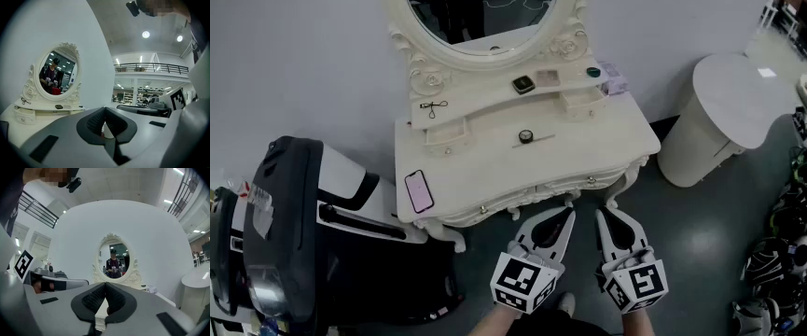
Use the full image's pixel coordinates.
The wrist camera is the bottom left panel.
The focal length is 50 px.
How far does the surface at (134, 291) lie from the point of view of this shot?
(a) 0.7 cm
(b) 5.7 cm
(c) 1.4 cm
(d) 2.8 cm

(b) 5.7 cm

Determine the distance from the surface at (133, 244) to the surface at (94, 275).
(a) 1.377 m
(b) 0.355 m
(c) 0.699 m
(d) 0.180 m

(c) 0.699 m

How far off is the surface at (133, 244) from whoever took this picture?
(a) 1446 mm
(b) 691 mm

(b) 691 mm

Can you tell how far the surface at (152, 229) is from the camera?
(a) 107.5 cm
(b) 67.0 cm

(b) 67.0 cm

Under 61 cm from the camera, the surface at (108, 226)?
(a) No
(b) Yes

(a) No

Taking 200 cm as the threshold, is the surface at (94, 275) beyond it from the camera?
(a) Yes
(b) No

(b) No

